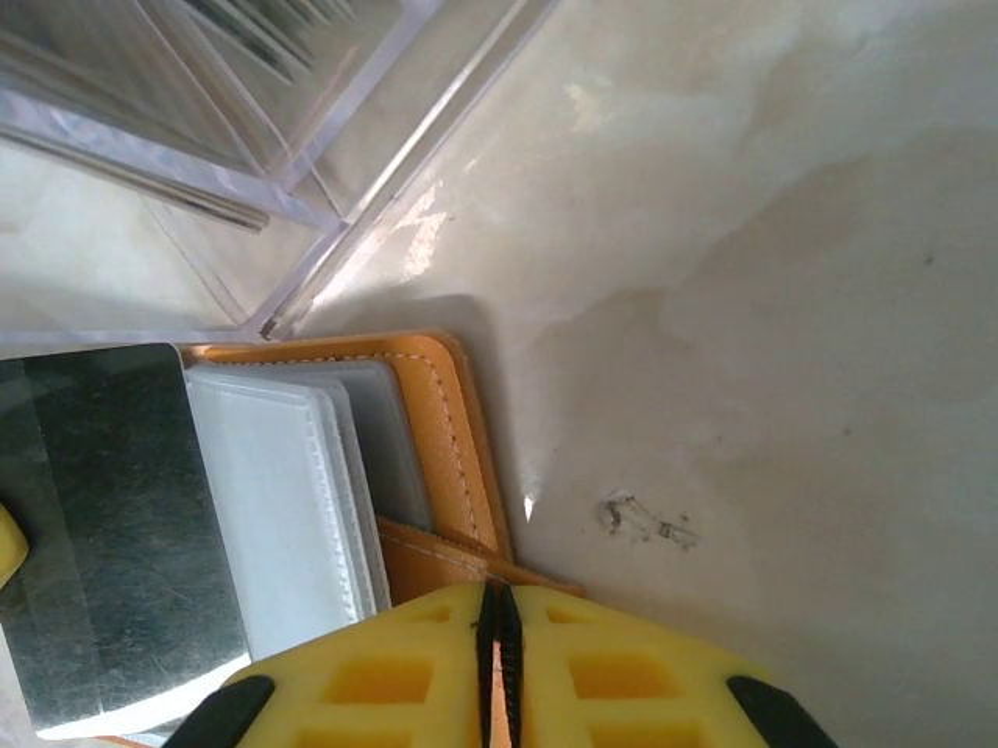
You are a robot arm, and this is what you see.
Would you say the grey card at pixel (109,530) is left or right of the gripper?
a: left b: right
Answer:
a
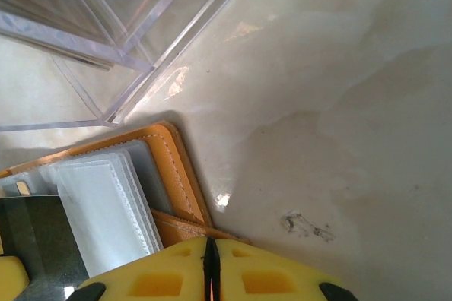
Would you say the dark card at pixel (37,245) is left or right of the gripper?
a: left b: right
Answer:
a
